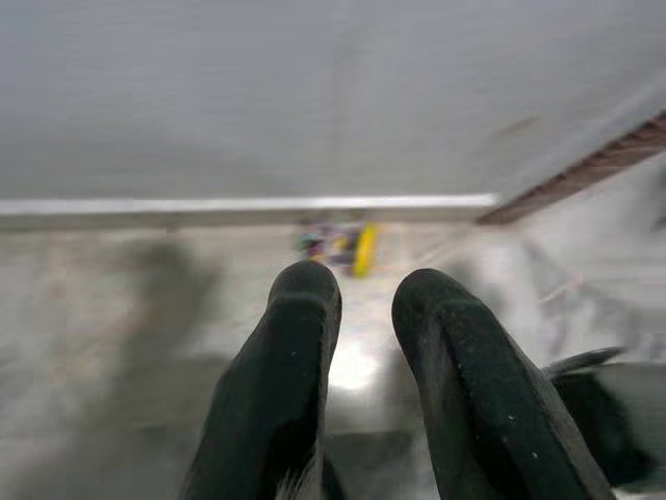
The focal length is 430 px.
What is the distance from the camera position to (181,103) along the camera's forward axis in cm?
30.9

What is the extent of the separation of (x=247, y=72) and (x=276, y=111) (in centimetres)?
5.8

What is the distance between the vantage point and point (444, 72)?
0.290 metres

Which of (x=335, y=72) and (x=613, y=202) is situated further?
(x=613, y=202)

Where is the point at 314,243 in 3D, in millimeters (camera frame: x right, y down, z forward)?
(-37, -10, 665)

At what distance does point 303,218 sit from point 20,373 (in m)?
0.465

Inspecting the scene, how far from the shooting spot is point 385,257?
68.1cm

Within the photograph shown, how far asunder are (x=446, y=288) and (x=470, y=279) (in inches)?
25.29

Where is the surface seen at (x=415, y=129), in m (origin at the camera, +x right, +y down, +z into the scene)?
(0.070, -0.108, 0.381)

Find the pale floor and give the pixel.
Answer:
(126, 314)

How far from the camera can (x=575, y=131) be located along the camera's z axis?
0.407 metres

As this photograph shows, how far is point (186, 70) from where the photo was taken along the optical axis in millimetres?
268

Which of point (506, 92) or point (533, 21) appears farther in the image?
point (506, 92)

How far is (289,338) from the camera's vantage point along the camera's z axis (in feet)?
0.232

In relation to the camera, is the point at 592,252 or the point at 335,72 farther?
the point at 592,252

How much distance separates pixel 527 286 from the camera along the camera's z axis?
28.09 inches

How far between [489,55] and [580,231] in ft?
2.020

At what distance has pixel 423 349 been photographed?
3.25 inches
